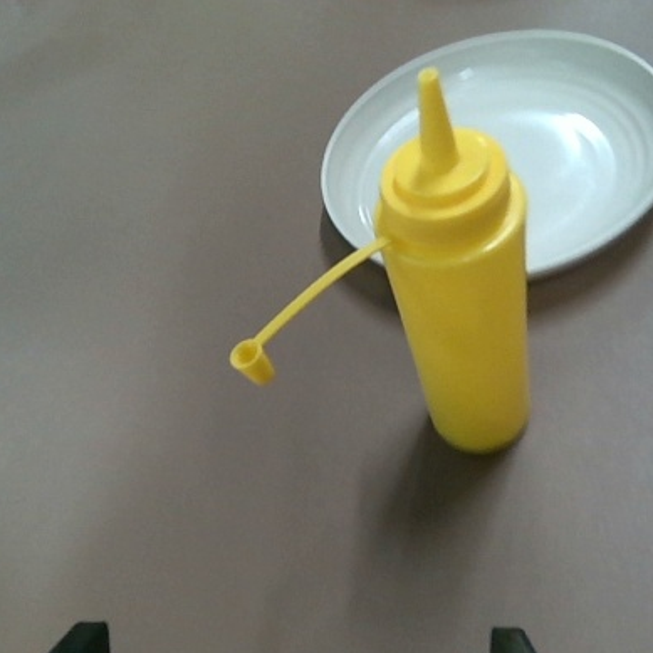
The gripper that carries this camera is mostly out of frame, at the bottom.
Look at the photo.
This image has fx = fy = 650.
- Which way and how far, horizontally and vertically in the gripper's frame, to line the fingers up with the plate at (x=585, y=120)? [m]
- Right 0.153 metres, up 0.201 metres
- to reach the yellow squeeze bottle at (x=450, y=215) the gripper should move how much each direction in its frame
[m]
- Right 0.039 metres, up 0.108 metres, forward 0.023 metres
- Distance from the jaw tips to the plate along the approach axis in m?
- 0.241 metres
